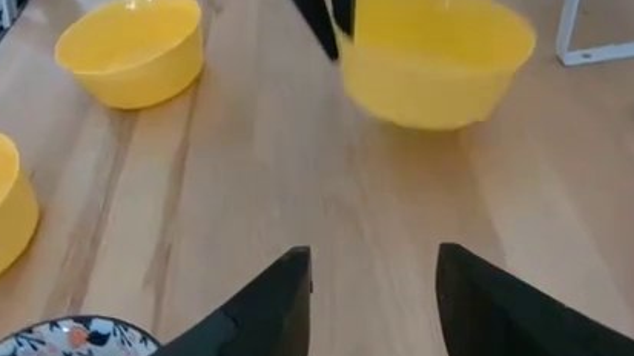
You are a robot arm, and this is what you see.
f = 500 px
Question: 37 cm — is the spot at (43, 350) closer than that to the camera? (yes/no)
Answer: yes

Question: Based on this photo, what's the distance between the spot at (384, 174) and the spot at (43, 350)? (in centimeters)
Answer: roughly 20.3 cm

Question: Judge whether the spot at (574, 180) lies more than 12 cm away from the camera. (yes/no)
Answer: yes

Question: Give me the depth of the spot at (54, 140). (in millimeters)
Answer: Looks like 392 mm.

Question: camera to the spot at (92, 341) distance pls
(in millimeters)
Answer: The depth is 213 mm.

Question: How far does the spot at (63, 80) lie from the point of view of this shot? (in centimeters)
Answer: Maybe 45.2 cm.

